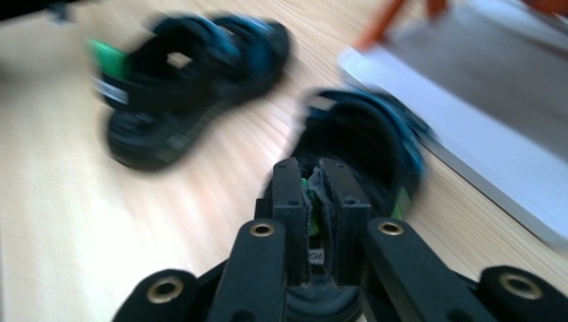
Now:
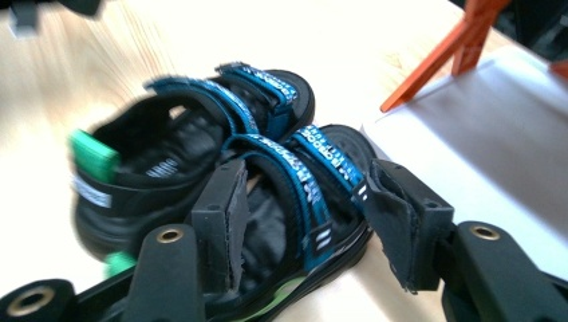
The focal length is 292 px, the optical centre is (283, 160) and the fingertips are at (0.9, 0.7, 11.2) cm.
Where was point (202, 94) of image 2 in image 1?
[195, 26]
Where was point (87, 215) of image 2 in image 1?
[116, 124]
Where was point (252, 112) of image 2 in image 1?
[239, 47]
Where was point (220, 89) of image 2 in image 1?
[210, 22]
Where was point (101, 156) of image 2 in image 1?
[117, 56]
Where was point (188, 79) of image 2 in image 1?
[183, 16]
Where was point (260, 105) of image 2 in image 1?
[245, 42]
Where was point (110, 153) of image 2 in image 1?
[124, 54]
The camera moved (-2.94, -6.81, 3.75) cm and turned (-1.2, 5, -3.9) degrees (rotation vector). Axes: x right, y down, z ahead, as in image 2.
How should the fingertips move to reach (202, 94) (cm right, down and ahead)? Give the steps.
In image 1: (195, 26)
Lens distortion: small
Corrected for the turn = (195, 26) rotated by (1.2, -5, 3.9) degrees = (175, 8)
Disparity in y = 8 − 94 = -86 px
Pixels from centre = 8 − 160 = -152 px
Depth = (focal length × move down − pixels from centre × move ahead) ÷ disparity = (292 × (-6.81) − (-152) × 3.75) ÷ (-86) = (-1988.52 − (-570)) ÷ (-86) = -1418.52 ÷ (-86) = 16.5 cm
Right of the camera = (x − centre x) × depth ÷ focal length = (202 − 283) × 16.5 ÷ 292 = -4.6 cm
Down from the camera = (y − centre y) × depth ÷ focal length = (94 − 160) × 16.5 ÷ 292 = -3.7 cm
From the fingertips = (right, down, depth) − fingertips = (-4.6, -3.7, 16.5) − (0.9, 0.7, 11.2) = (-5.5, -4.4, 5.3) cm
Between the fingers? no
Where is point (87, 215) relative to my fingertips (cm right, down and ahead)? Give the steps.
In image 1: (116, 124)
Lens distortion: small
Corrected for the turn = (116, 124) rotated by (1.2, -5, 3.9) degrees = (83, 103)
Disparity in y = 103 − 215 = -112 px
Pixels from centre = 103 − 160 = -57 px
Depth = (focal length × move down − pixels from centre × move ahead) ÷ disparity = (292 × (-6.81) − (-57) × 3.75) ÷ (-112) = (-1988.52 − (-213.75)) ÷ (-112) = -1774.77 ÷ (-112) = 15.8 cm
Right of the camera = (x − centre x) × depth ÷ focal length = (87 − 283) × 15.8 ÷ 292 = -10.6 cm
Down from the camera = (y − centre y) × depth ÷ focal length = (215 − 160) × 15.8 ÷ 292 = 3.0 cm
From the fingertips = (right, down, depth) − fingertips = (-10.6, 3.0, 15.8) − (0.9, 0.7, 11.2) = (-11.5, 2.3, 4.6) cm
Between the fingers? no
